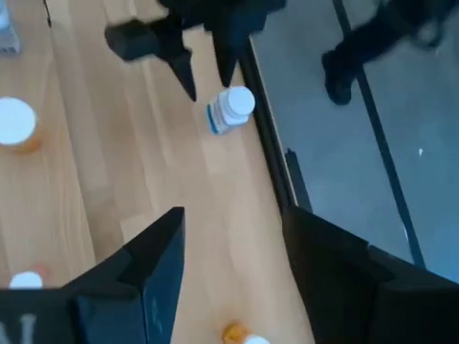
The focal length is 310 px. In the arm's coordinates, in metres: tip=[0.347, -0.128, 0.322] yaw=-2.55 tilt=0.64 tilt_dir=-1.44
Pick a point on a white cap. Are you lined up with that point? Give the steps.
White cap: at (9, 119)
Where the gripper would land if lowered vertically: (134, 232)
Error right in the image ≈ -0.133 m
Error up in the image ≈ 0.101 m
Image right, in the arm's axes = (cos(yaw), sin(yaw)) = (cos(-2.55), sin(-2.55)) = (-0.830, -0.558)
Image up, in the arm's axes = (-sin(yaw), cos(yaw)) = (0.558, -0.830)
Move = error right × image right + error up × image up = -0.133 × (-0.830, -0.558) + 0.101 × (0.558, -0.830) = (0.167, -0.010) m
New position = tip + move = (0.347, -0.128) + (0.167, -0.010) = (0.514, -0.138) m
Length of the move = √(0.167² + (-0.010)²) = 0.167 m
Lined up (within 0.02 m)? 0.167 ≥ 0.02, so no
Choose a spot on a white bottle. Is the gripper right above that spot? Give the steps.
White bottle: at (229, 109)
Where the gripper would land if lowered vertically: (134, 232)
Error right in the image ≈ 0.105 m
Error up in the image ≈ 0.156 m
Image right, in the arm's axes = (cos(yaw), sin(yaw)) = (cos(-2.55), sin(-2.55)) = (-0.830, -0.558)
Image up, in the arm's axes = (-sin(yaw), cos(yaw)) = (0.558, -0.830)
Move = error right × image right + error up × image up = 0.105 × (-0.830, -0.558) + 0.156 × (0.558, -0.830) = (0.000, -0.188) m
New position = tip + move = (0.347, -0.128) + (0.000, -0.188) = (0.347, -0.316) m
Length of the move = √(0.000² + (-0.188)²) = 0.188 m
Lined up (within 0.02 m)? 0.188 ≥ 0.02, so no
